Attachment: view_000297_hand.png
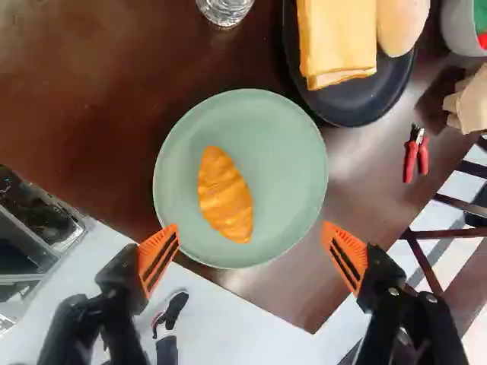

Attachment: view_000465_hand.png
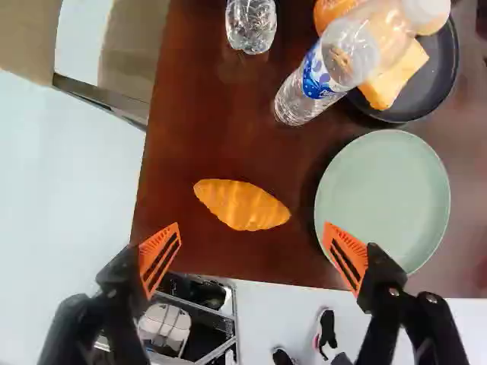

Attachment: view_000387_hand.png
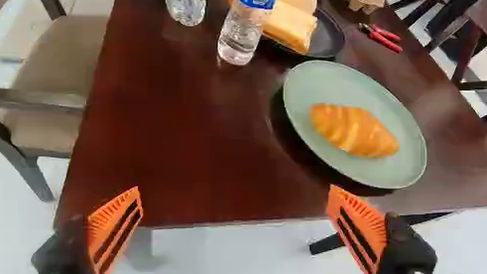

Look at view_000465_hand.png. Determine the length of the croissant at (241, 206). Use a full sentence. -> Based on the photo, the length of the croissant at (241, 206) is estimated at 4.8 inches.
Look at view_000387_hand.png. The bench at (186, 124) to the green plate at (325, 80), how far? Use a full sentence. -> The 3D distance between the bench at (186, 124) and the green plate at (325, 80) comes to 10.7 inches.
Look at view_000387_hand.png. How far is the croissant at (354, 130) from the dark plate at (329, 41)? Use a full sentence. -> The croissant at (354, 130) and the dark plate at (329, 41) are 11.1 inches apart.
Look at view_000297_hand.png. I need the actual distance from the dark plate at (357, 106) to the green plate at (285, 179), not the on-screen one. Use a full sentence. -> The 3D distance between the dark plate at (357, 106) and the green plate at (285, 179) comes to 6.7 inches.
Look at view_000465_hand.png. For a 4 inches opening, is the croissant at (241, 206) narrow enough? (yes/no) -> Yes
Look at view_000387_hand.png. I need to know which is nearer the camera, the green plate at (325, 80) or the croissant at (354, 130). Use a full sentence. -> Comparing the green plate at (325, 80) and the croissant at (354, 130), the smaller distance from the camera belongs to the croissant.
